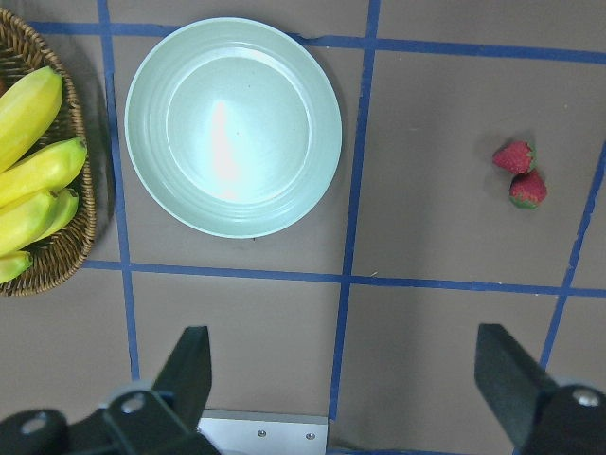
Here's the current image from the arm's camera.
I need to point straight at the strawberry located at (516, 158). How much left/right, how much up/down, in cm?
right: 17 cm, up: 5 cm
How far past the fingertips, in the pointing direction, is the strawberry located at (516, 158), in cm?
26 cm
